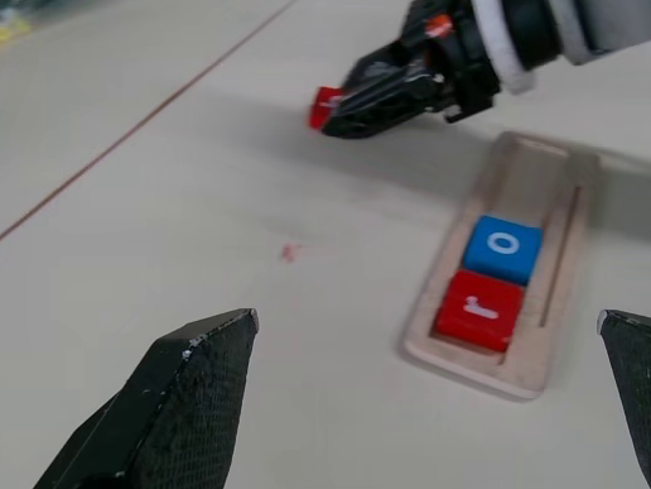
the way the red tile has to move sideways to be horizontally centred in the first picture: left.
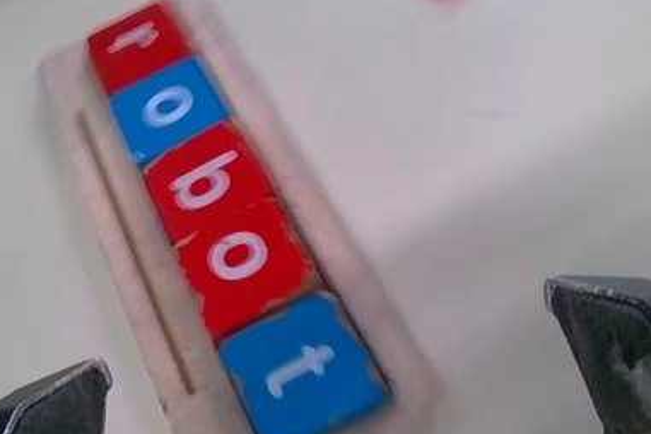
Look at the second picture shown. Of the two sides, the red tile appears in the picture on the left.
